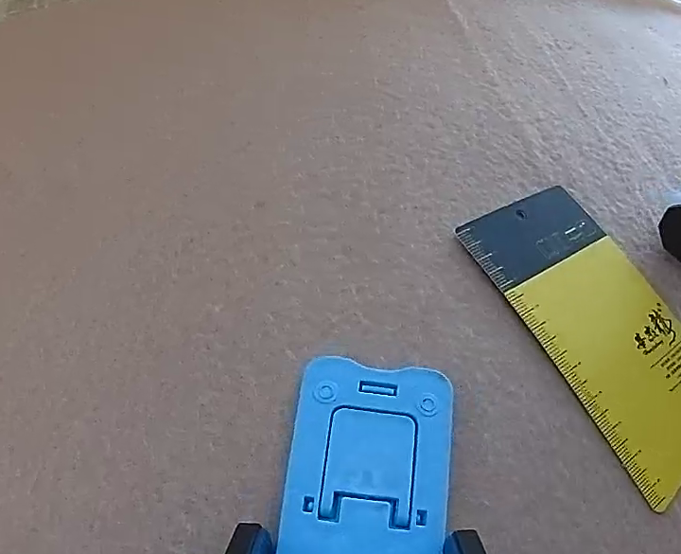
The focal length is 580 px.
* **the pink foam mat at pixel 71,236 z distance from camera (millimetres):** 158
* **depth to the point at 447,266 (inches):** 6
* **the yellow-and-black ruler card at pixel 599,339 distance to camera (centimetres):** 16
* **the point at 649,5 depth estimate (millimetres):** 281
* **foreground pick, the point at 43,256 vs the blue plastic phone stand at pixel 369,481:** blue plastic phone stand at pixel 369,481
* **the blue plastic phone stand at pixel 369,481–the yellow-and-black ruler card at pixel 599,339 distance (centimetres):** 8
